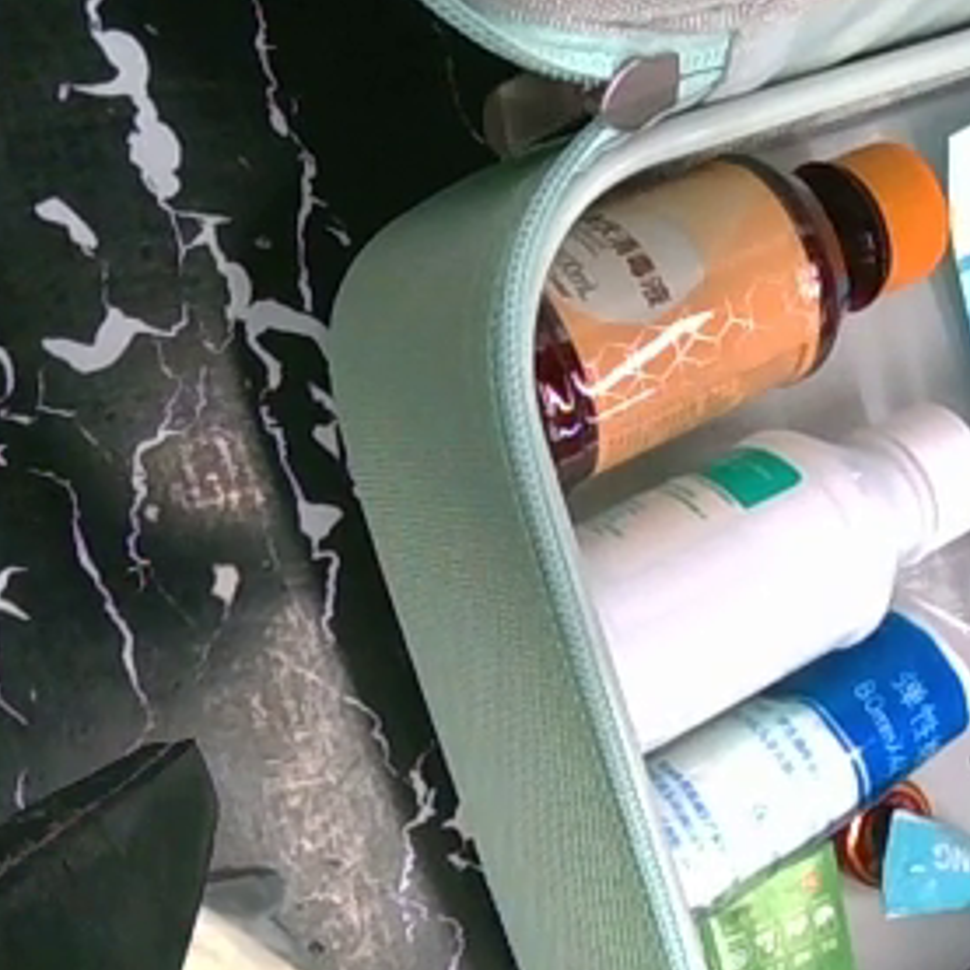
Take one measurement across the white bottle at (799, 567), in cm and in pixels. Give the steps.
Real size ≈ 4.2 cm
Edge pixels: (738, 447), (840, 647)
Apparent size = √((840 − 738)² + (647 − 447)²) = 225 px
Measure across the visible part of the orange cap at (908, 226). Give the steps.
Real size ≈ 2.7 cm
Edge pixels: (877, 145), (927, 275)
Apparent size = √((927 − 877)² + (275 − 145)²) = 139 px
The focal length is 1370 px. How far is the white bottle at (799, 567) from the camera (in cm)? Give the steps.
Distance = focal length × real size ÷ apparent size = 1370 × 4.2 ÷ 225 = 25.6 cm
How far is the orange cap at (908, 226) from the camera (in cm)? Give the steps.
Distance = focal length × real size ÷ apparent size = 1370 × 2.7 ÷ 139 = 26.6 cm
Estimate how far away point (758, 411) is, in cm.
28.5
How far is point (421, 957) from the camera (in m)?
0.28
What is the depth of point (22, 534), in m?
0.24
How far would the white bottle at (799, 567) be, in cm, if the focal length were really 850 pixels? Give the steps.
Distance = focal length × real size ÷ apparent size = 850 × 4.2 ÷ 225 = 15.9 cm
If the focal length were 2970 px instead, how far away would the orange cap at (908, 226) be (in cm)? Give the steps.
Distance = focal length × real size ÷ apparent size = 2970 × 2.7 ÷ 139 = 57.7 cm
